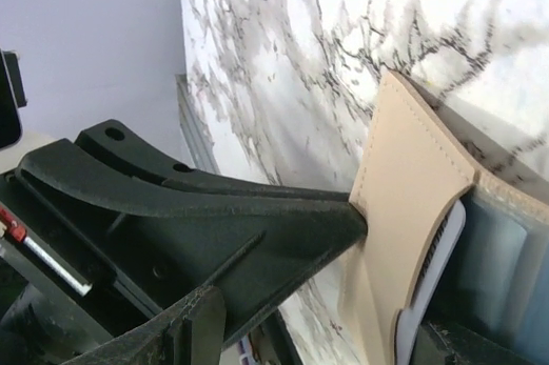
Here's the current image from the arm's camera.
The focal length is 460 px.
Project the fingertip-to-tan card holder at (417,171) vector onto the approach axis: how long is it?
0.01 m
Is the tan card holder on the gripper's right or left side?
right
